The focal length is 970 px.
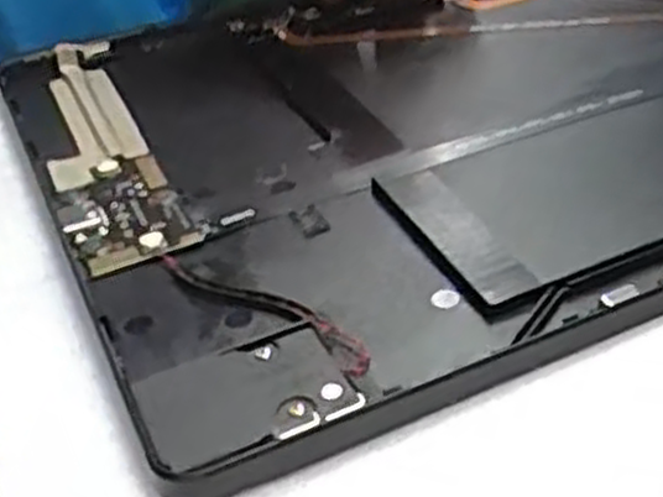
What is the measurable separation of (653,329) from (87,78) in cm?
15.3

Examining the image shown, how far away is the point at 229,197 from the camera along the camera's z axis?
0.198 metres

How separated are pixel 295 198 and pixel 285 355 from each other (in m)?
0.047

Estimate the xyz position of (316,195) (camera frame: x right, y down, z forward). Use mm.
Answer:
(-3, -10, 195)

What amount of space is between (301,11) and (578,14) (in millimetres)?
73

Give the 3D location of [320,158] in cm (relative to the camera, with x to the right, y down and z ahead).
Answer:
(-0.2, -1.9, 20.6)

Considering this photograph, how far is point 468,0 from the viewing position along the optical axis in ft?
0.850

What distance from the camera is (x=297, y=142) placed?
0.695 ft

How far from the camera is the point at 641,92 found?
0.212 metres

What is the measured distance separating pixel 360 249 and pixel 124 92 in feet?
0.282

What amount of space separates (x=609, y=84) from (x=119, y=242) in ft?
0.361

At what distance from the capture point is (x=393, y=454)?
0.142 metres

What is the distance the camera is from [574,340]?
151mm

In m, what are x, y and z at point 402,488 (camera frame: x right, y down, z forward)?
(0.011, 0.035, 0.142)

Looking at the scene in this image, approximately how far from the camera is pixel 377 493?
0.462 ft

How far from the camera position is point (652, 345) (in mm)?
155

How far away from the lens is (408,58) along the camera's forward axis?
9.43 inches
